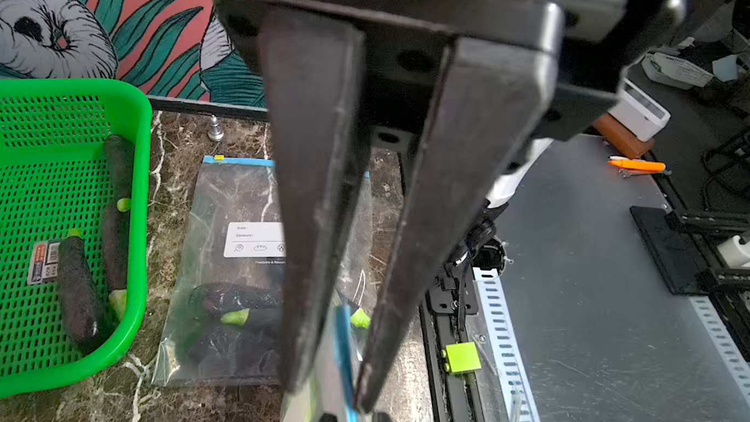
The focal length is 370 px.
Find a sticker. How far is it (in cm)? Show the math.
Pixel: (42, 271)
Edge pixels: (41, 284), (46, 241)
Apparent size = sqrt((46 - 41)**2 + (284 - 241)**2) = 43 px
Real size ~ 5.3 cm
Distance from the camera = focal length * real size / apparent size = 370 * 5.3 / 43 = 45.6 cm
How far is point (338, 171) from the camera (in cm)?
7.9
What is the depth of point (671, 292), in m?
0.596
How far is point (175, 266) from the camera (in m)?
0.480
